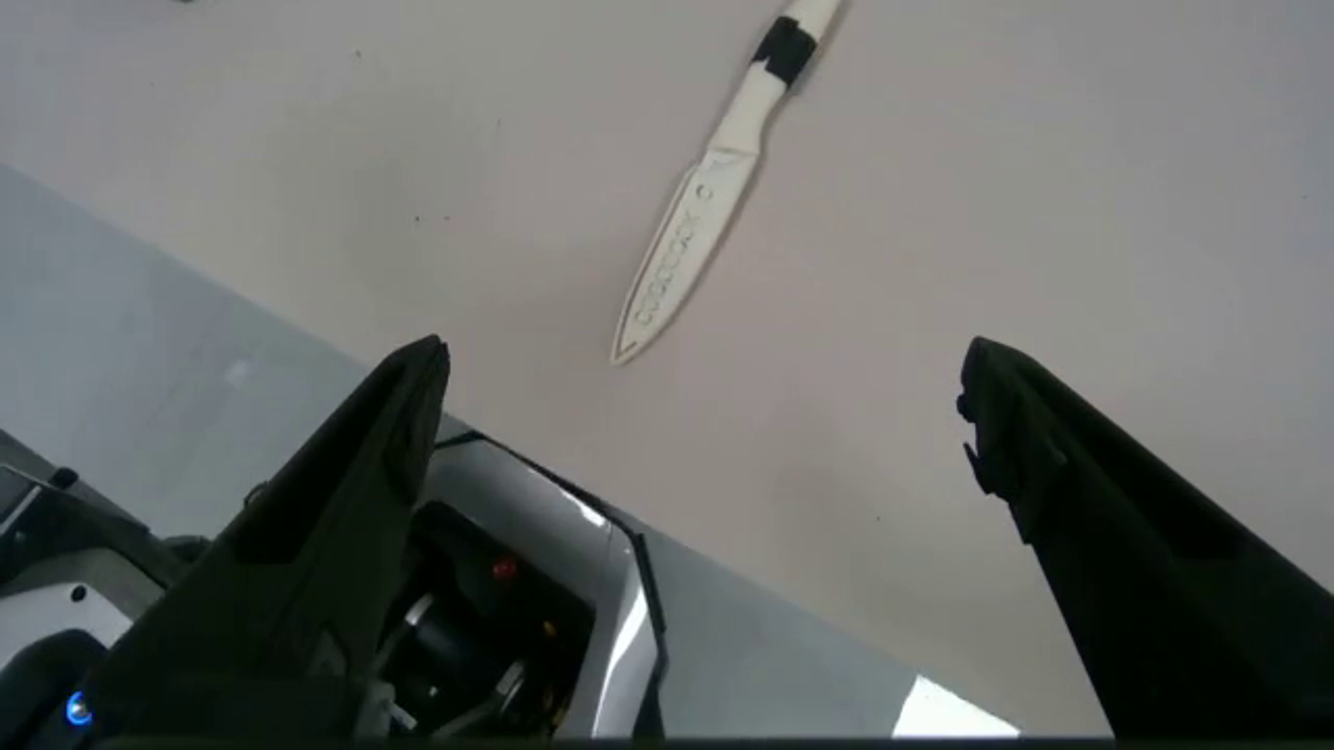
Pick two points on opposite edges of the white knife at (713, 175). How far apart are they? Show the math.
Real size ≈ 2.4 cm
Opposite edges: (695, 166), (743, 190)
Size in pixels = √((743 − 695)² + (190 − 166)²) = 54 px
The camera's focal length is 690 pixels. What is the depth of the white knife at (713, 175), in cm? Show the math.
Depth = focal length × real size / size in pixels = 690 × 2.4 / 54 = 30.7 cm
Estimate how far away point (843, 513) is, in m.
0.28
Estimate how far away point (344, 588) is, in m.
0.08
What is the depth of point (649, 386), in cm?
29.5
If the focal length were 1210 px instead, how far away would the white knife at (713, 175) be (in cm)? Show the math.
Depth = focal length × real size / size in pixels = 1210 × 2.4 / 54 = 53.8 cm
